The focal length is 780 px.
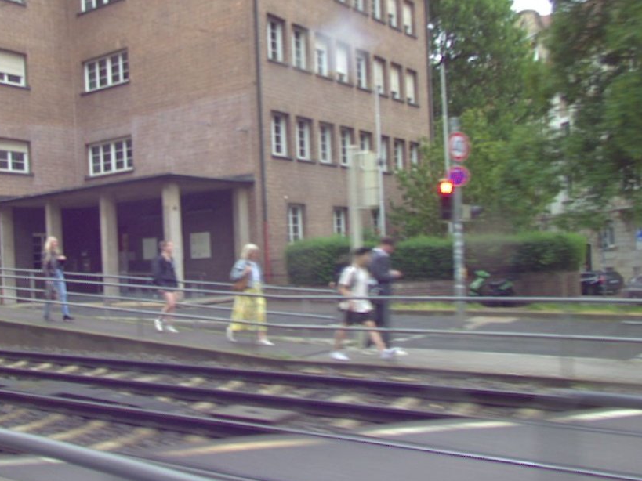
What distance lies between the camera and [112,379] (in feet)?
35.8

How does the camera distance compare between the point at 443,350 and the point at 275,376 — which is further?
the point at 443,350

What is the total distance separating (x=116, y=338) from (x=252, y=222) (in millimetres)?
14349

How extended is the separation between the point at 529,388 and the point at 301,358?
11.1ft

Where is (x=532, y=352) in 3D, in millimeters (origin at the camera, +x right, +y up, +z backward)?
(3253, -1736, -13317)

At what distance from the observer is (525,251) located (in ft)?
92.2

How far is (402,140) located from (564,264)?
10980 mm

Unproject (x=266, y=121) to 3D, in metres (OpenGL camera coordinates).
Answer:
(-1.99, 4.14, -28.34)

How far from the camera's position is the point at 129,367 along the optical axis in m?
11.7

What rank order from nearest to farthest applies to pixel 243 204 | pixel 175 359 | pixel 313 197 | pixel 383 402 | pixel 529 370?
pixel 383 402, pixel 529 370, pixel 175 359, pixel 243 204, pixel 313 197

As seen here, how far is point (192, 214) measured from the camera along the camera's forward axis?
2857 centimetres

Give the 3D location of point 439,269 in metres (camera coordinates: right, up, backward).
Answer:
(3.66, -0.94, -26.51)

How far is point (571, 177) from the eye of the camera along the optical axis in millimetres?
21023

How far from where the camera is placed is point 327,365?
37.0 feet

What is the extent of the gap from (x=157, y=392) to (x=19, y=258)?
21.5 m

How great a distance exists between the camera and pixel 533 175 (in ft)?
76.2

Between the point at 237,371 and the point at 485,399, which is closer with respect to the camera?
the point at 485,399

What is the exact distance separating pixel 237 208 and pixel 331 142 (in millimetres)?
6975

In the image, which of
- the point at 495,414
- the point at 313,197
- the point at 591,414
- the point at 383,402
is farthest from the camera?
the point at 313,197

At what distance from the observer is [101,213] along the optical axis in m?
31.0

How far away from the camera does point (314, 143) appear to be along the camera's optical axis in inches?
1228

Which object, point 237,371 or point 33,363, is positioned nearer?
point 237,371

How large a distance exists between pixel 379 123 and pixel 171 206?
1478 centimetres
